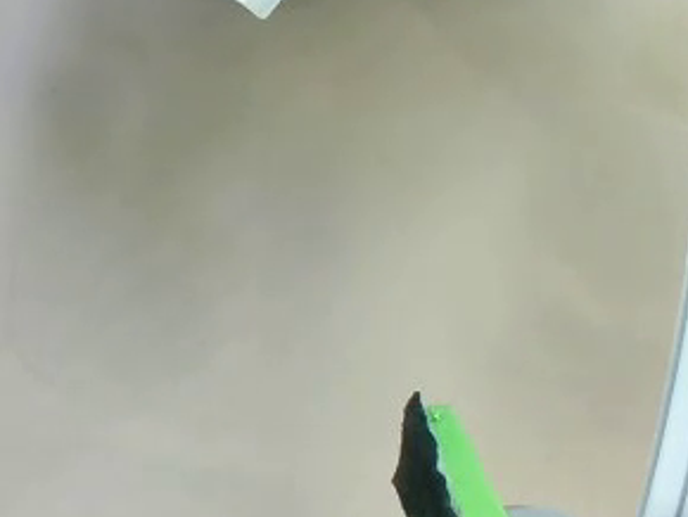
Which lies at a shorter distance from the camera: pixel column 651, row 300 or pixel column 190, row 96? Pixel column 190, row 96 is closest.
Estimate how far from the lens pixel column 217, row 378 is. [cm] No need to be exact. Roughly 29 cm.
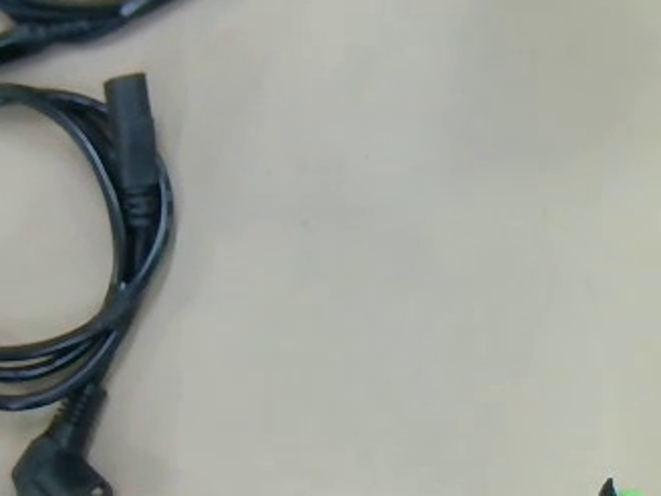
Estimate how far from the lens pixel column 539, row 33 is. [cm] No need to be exact. Roughly 31 cm.
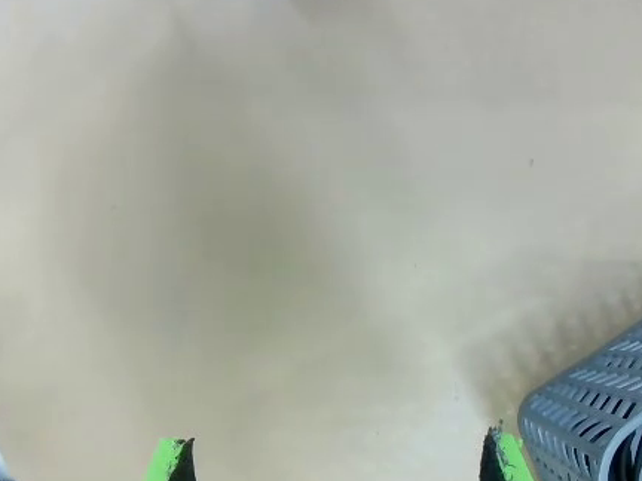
Estimate how far from the lens pixel column 620, row 281 is. [cm] No need to be exact. Roughly 30 cm.
